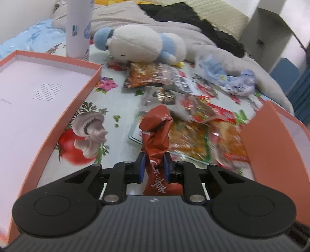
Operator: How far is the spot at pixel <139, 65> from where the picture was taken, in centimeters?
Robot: 33.5 centimeters.
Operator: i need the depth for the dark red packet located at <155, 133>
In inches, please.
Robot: 6.6 inches.
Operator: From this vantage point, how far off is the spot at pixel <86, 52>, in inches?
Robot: 11.2 inches.
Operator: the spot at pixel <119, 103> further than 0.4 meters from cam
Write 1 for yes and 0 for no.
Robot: 0
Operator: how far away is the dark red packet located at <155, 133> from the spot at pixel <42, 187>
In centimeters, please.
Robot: 13.1 centimeters.
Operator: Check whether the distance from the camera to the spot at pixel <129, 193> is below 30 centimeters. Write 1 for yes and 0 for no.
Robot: 1
